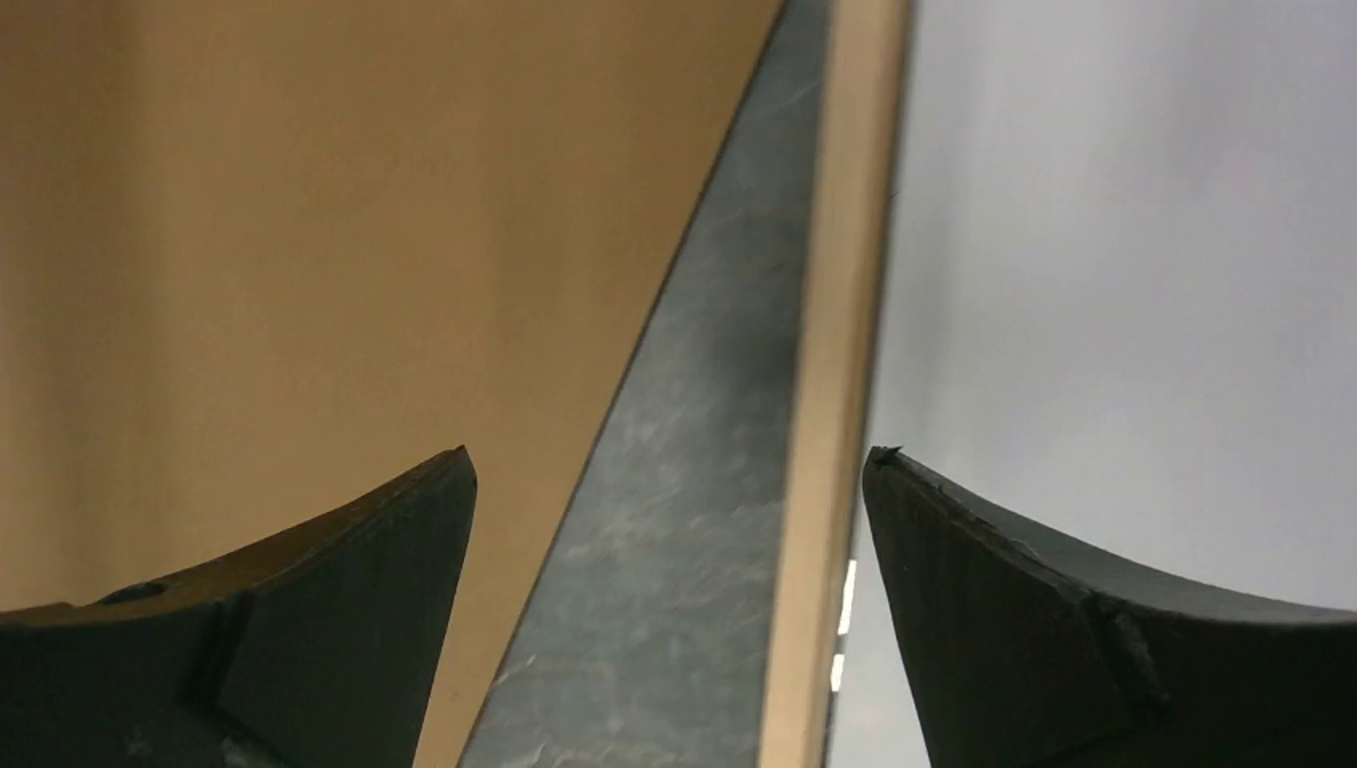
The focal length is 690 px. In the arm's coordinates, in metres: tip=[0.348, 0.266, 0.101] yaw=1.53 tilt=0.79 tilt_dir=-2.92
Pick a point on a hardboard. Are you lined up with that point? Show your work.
Hardboard: pixel (346, 199)
Where the gripper would land if it went straight down: (736, 401)
Offset right in the picture ≈ -0.149 m
Offset up in the picture ≈ 0.071 m
Picture right, in the arm's axes = (cos(yaw), sin(yaw)) = (cos(1.53), sin(1.53)) = (0.041, 0.999)
Picture up, in the arm's axes = (-sin(yaw), cos(yaw)) = (-0.999, 0.041)
Move = offset right · picture right + offset up · picture up = -0.149 · (0.041, 0.999) + 0.071 · (-0.999, 0.041) = (-0.077, -0.146) m
Target = tip + move = (0.348, 0.266) + (-0.077, -0.146) = (0.271, 0.120) m
Length of the move = √((-0.077)² + (-0.146)²) = 0.165 m
Lined up (within 0.02 m)? 0.165 ≥ 0.02, so no
